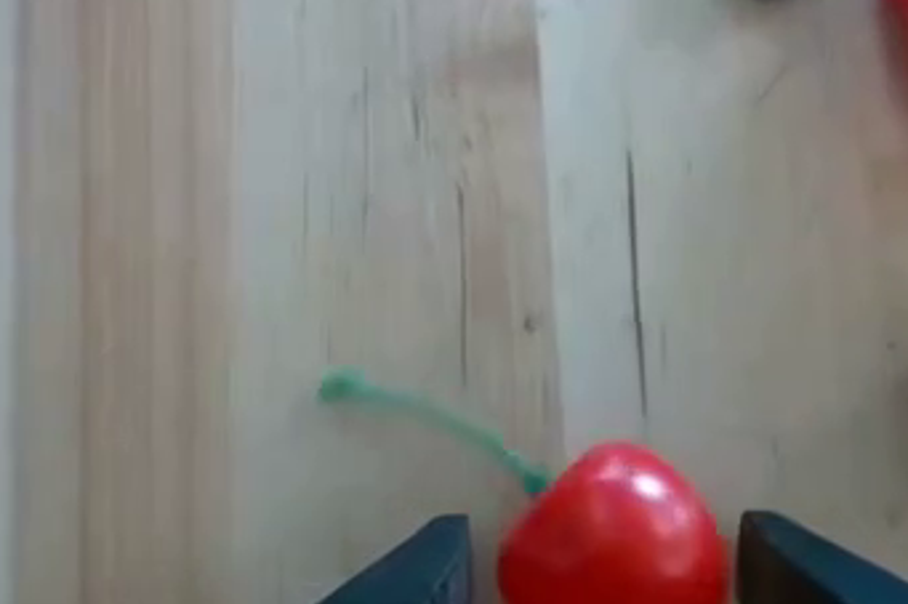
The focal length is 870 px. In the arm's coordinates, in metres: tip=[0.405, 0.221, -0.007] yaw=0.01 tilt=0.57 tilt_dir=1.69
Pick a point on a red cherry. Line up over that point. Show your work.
Red cherry: at (613, 562)
Going straight down, the gripper lands at: (623, 562)
Offset right in the picture ≈ -0.002 m
Offset up in the picture ≈ 0.000 m
Picture right, in the arm's axes = (cos(yaw), sin(yaw)) = (cos(0.01), sin(0.01)) = (1.000, 0.010)
Picture up, in the arm's axes = (-sin(yaw), cos(yaw)) = (-0.010, 1.000)
Move = offset right · picture right + offset up · picture up = -0.002 · (1.000, 0.010) + 0.000 · (-0.010, 1.000) = (-0.002, 0.000) m
New position = tip + move = (0.405, 0.221) + (-0.002, 0.000) = (0.403, 0.221) m
Distance to move = √((-0.002)² + 0.000²) = 0.002 m
Lined up before moving (within 0.02 m)? 0.002 < 0.02, so yes
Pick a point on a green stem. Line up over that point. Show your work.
Green stem: at (347, 387)
Going straight down, the gripper lands at: (623, 562)
Offset right in the picture ≈ -0.037 m
Offset up in the picture ≈ 0.023 m
Picture right, in the arm's axes = (cos(yaw), sin(yaw)) = (cos(0.01), sin(0.01)) = (1.000, 0.010)
Picture up, in the arm's axes = (-sin(yaw), cos(yaw)) = (-0.010, 1.000)
Move = offset right · picture right + offset up · picture up = -0.037 · (1.000, 0.010) + 0.023 · (-0.010, 1.000) = (-0.037, 0.023) m
New position = tip + move = (0.405, 0.221) + (-0.037, 0.023) = (0.368, 0.244) m
Distance to move = √((-0.037)² + 0.023²) = 0.044 m
Lined up before moving (within 0.02 m)? 0.044 ≥ 0.02, so no
